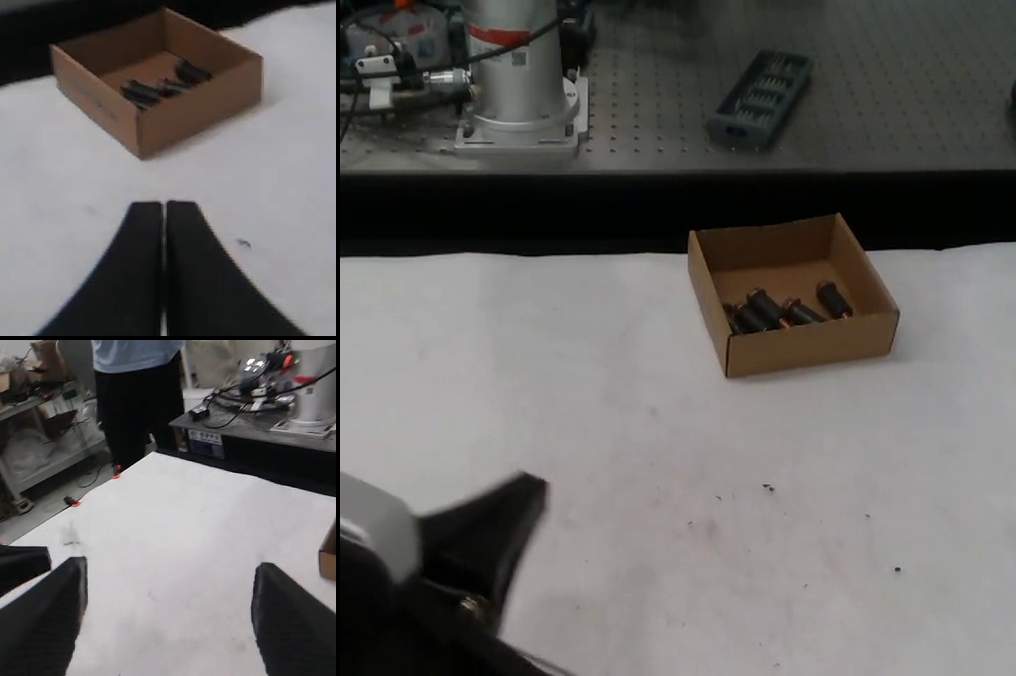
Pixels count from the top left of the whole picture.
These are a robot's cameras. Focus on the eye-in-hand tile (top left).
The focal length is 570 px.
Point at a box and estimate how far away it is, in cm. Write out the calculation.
Pixel: (203, 106)
Edges: (79, 108), (254, 51)
Apparent size = √((254 - 79)² + (108 - 51)²) = 184 px
Real size ≈ 17.5 cm
Distance from the camera = focal length · real size / apparent size = 570 · 17.5 / 184 = 54.2 cm
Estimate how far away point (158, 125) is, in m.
0.488
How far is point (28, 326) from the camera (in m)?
0.354
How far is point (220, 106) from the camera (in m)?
0.521
